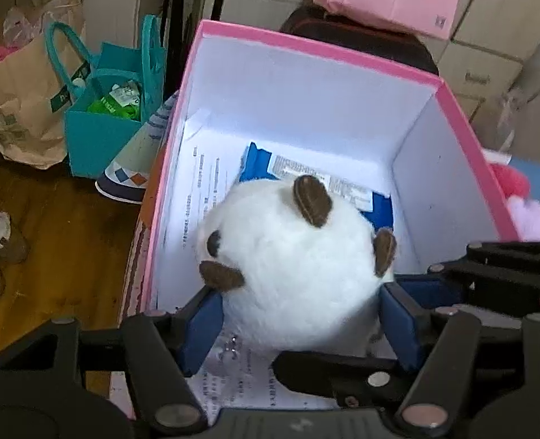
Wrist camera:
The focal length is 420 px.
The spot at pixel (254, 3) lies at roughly 0.932 metres from the camera.
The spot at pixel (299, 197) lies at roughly 0.143 metres from the camera.
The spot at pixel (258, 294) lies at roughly 0.144 metres from the camera.
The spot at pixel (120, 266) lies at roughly 1.009 metres from the camera.
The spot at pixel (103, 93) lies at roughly 0.897 metres from the camera.
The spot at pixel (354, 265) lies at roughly 0.145 metres from the camera.
